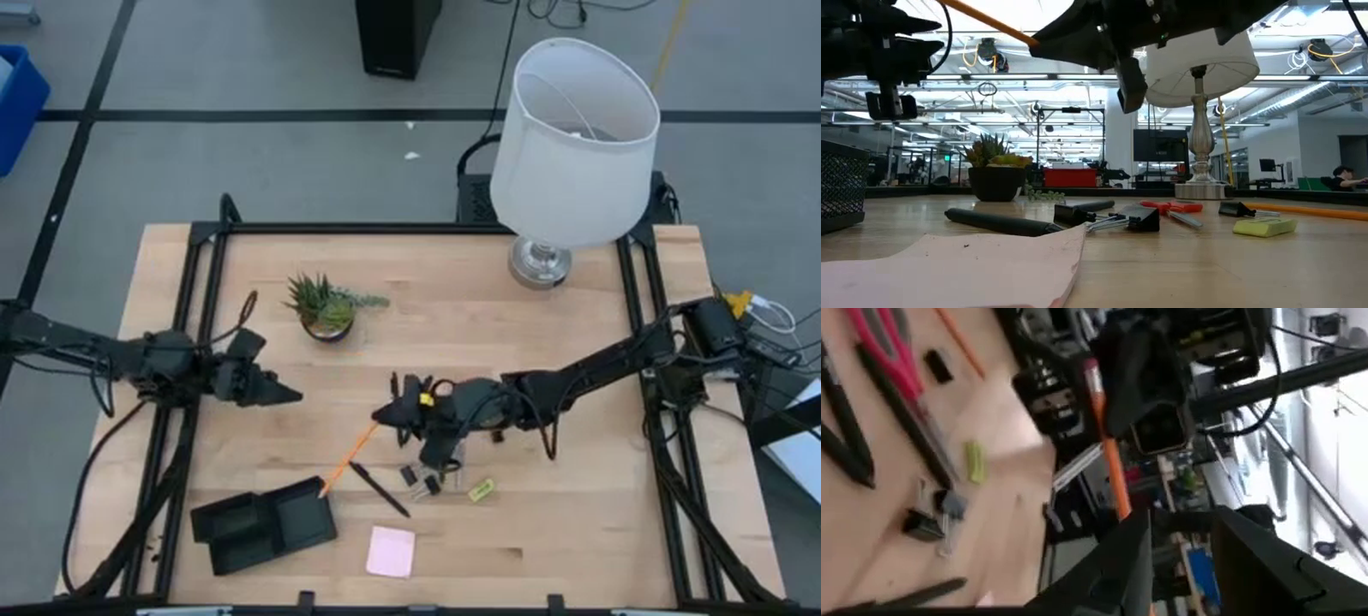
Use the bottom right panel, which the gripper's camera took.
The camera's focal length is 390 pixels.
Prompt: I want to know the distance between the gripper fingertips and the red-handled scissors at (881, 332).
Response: ~326 mm.

